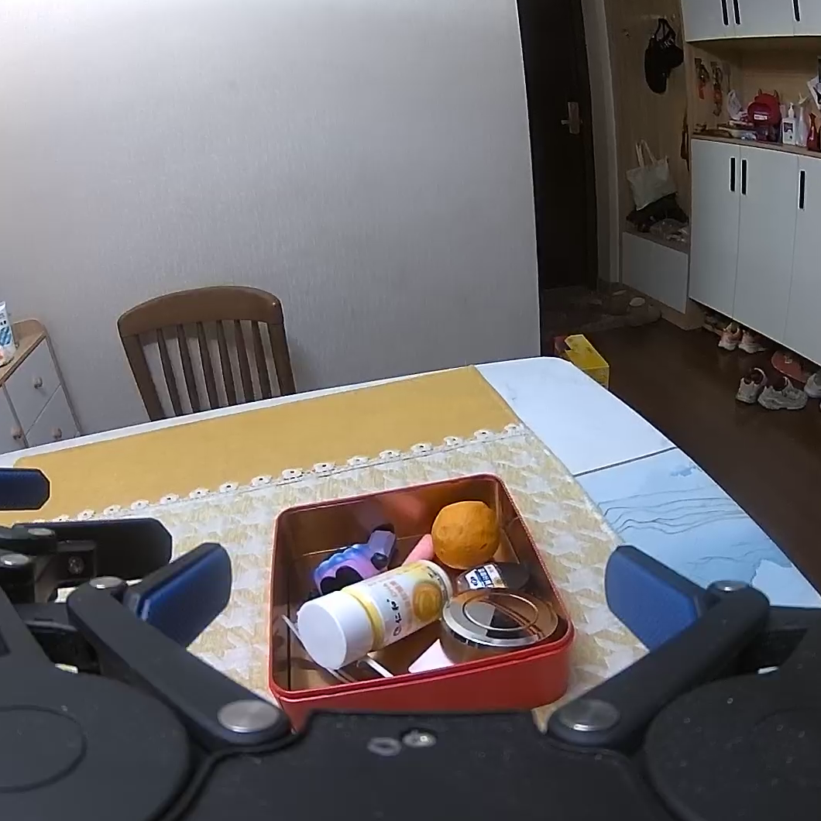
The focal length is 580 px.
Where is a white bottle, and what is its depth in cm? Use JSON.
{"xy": [340, 626], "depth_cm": 31.4}
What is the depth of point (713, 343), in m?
2.53
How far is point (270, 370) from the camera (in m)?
1.37
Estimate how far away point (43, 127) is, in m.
1.01
